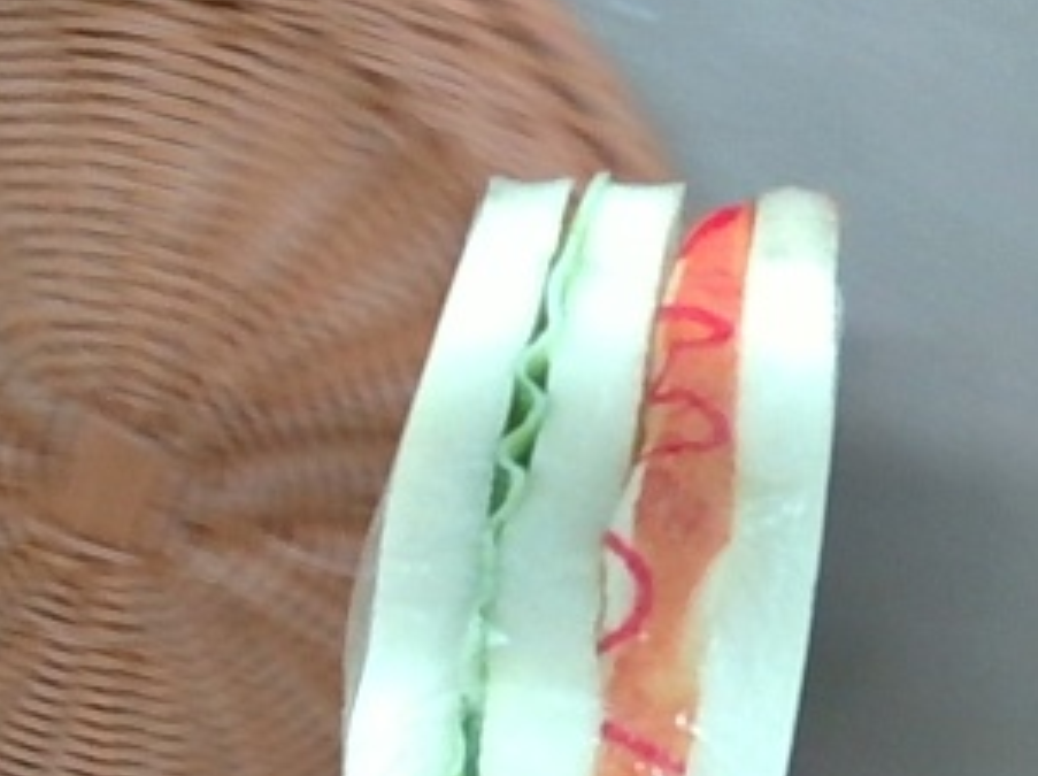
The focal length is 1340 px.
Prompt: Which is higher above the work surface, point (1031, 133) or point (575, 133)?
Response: Point (575, 133) is higher.

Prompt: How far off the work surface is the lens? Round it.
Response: It's 0.31 meters up.

